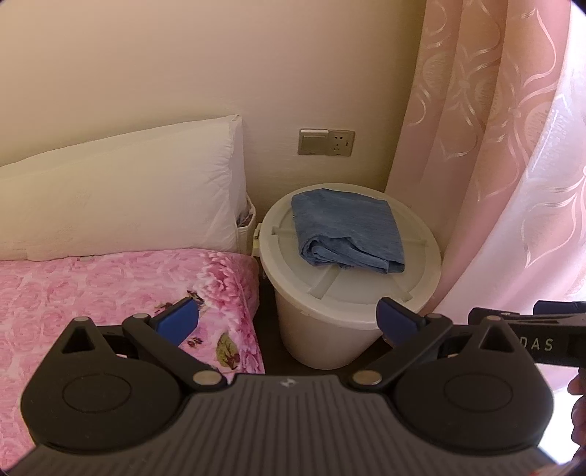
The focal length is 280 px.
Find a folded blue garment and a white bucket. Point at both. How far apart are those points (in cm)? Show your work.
Folded blue garment: pixel (346, 229), depth ≈ 64.4 cm
White bucket: pixel (352, 293), depth ≈ 63.4 cm
Gap in the image plane ≈ 15.3 cm
Depth gap = 64.4 − 63.4 = 1.0 cm
Straight-line distance = √(gap in the image plane² + depth gap²) = √(15.3² + 1.0²) = 15.3 cm
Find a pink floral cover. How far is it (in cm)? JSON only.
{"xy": [110, 293], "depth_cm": 58.9}
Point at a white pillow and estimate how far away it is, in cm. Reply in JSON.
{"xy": [121, 190], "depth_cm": 59.0}
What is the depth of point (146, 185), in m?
0.608
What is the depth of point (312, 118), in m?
0.789
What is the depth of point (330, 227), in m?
0.625
